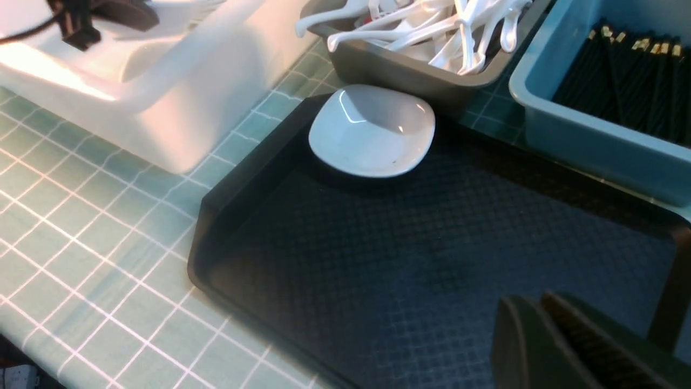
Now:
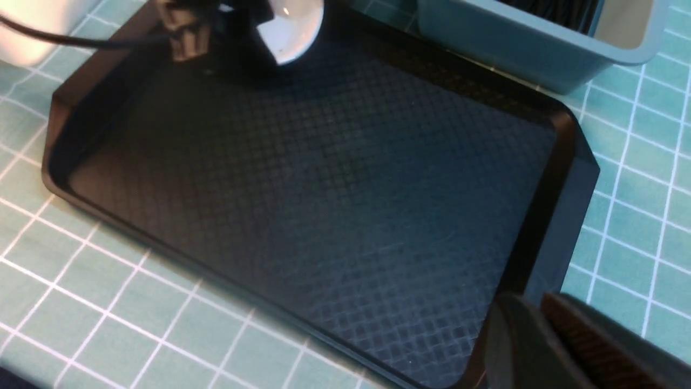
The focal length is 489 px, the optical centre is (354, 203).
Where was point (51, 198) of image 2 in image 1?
[191, 289]
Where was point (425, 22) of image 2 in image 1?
[532, 136]
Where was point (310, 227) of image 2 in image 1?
[419, 331]
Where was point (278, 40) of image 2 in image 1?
[392, 153]
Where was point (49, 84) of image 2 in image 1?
[198, 189]
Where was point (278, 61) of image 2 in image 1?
[392, 172]
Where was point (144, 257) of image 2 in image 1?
[267, 349]
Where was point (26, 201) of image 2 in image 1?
[171, 291]
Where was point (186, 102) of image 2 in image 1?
[310, 208]
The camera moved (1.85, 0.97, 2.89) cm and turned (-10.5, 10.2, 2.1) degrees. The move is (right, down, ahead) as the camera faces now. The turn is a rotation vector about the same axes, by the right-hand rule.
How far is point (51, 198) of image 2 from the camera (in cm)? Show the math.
In image 1: (191, 289)
Lens distortion: small
Corrected for the turn = (191, 289) rotated by (10.5, -10.2, -2.1) degrees = (93, 209)
Parallax in x = 93 - 51 = 42 px
Pixels from centre = 93 - 354 = -261 px
Depth = (focal length * move right - pixels from centre * move ahead) / parallax = (489 * 1.85 - (-261) * 2.89) / 42 = (904.65 - (-754.29)) / 42 = 1658.94 / 42 = 39.5 cm
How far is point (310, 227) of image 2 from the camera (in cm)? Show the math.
In image 1: (419, 331)
Lens distortion: small
Corrected for the turn = (419, 331) rotated by (10.5, -10.2, -2.1) degrees = (334, 237)
Parallax in x = 334 - 310 = 24 px
Pixels from centre = 334 - 354 = -20 px
Depth = (focal length * move right - pixels from centre * move ahead) / parallax = (489 * 1.85 - (-20) * 2.89) / 24 = (904.65 - (-57.8)) / 24 = 962.45 / 24 = 40.1 cm
